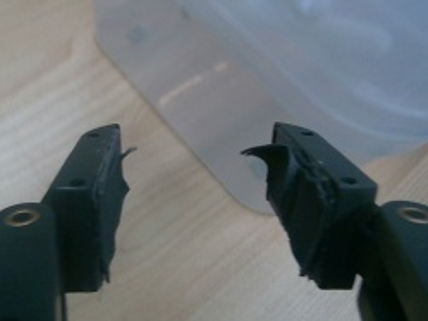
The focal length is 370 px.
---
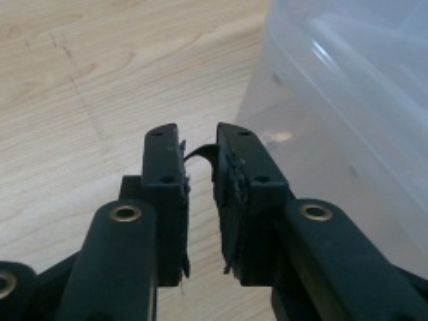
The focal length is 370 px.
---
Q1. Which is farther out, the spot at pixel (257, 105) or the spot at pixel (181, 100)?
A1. The spot at pixel (181, 100)

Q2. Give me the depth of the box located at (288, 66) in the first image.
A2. 12.5 cm

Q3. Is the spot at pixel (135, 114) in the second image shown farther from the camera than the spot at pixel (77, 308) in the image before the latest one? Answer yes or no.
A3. Yes

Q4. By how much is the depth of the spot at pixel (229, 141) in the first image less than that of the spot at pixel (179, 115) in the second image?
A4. 4.9 cm

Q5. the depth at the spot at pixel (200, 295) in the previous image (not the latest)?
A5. 18.3 cm

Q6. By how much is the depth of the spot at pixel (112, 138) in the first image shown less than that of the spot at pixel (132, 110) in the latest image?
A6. 16.7 cm

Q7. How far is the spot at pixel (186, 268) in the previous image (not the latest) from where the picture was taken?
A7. 18.7 cm

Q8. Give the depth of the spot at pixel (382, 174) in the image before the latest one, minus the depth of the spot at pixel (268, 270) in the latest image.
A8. 15.4 cm

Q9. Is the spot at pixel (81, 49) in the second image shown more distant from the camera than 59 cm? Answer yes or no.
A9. No

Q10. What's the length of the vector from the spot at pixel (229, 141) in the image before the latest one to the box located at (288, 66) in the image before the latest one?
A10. 10.2 cm

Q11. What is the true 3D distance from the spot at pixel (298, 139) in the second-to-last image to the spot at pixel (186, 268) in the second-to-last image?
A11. 10.9 cm

